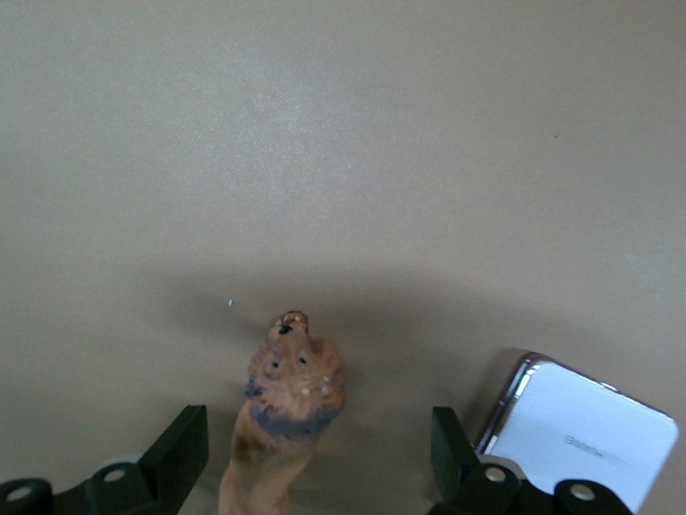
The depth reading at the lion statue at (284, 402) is 14.6 centimeters.
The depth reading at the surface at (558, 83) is 18.7 centimeters.
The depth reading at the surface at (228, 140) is 18.5 centimeters.
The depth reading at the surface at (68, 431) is 19.5 centimeters.
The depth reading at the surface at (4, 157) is 18.2 centimeters.
